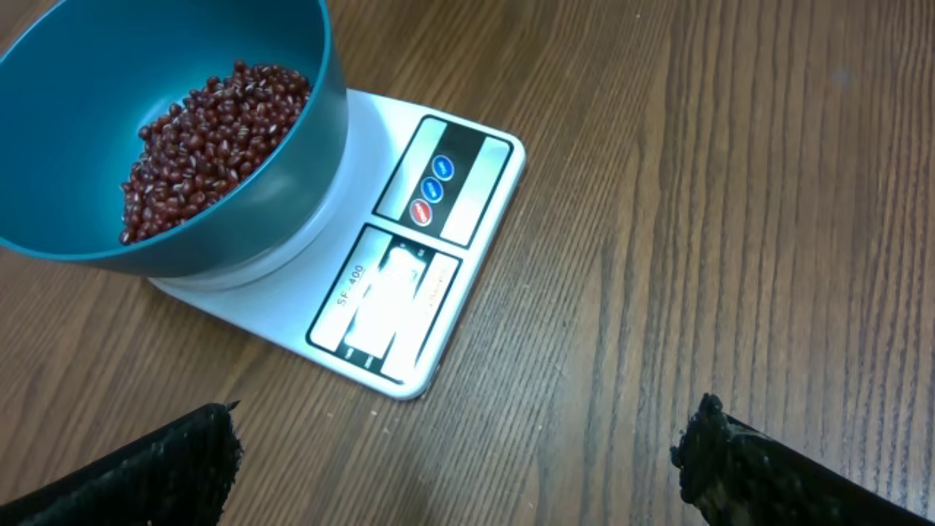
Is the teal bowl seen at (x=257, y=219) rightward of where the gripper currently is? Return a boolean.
false
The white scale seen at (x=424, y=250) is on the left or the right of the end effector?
left
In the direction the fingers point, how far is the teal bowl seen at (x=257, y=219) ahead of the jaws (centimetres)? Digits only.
10.4
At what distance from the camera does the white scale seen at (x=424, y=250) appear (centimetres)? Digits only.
24.1
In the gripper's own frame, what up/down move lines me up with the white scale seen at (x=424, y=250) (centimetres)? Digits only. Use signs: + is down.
2.8
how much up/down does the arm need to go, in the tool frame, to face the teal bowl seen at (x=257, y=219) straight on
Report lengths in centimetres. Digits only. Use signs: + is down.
-0.6
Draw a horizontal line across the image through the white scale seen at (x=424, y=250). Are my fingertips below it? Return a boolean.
true
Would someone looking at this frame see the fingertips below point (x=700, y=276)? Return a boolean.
true
